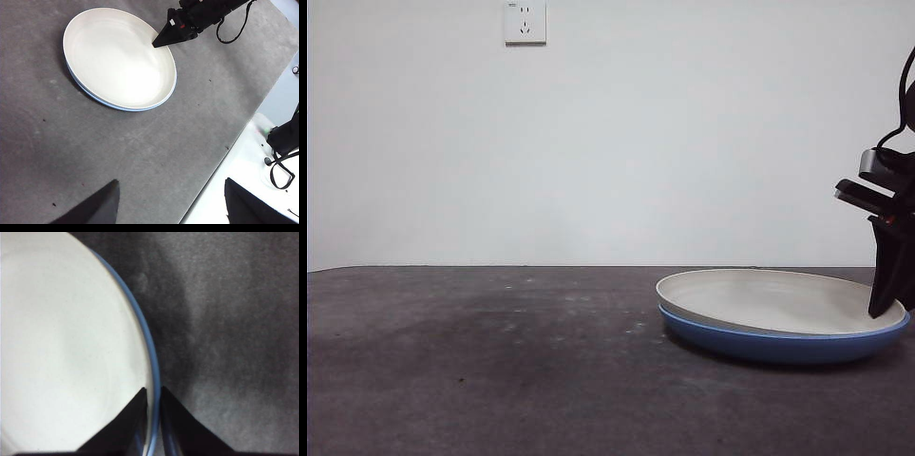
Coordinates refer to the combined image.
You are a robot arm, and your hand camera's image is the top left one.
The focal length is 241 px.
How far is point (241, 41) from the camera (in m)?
0.67
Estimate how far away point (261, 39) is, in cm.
72.0
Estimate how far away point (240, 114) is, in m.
0.55
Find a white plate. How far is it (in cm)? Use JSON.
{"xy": [116, 58], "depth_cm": 45.3}
